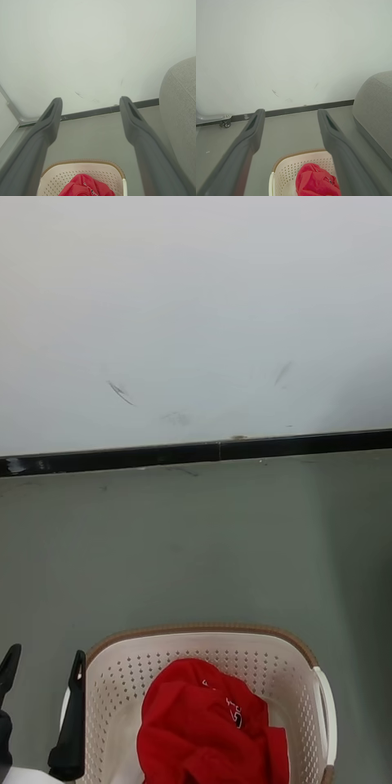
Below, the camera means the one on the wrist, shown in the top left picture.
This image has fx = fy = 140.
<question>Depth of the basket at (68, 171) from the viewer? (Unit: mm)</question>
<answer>538 mm</answer>
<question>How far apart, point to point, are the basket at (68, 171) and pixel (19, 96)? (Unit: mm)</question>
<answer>653 mm</answer>
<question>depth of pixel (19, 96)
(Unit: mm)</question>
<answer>949 mm</answer>
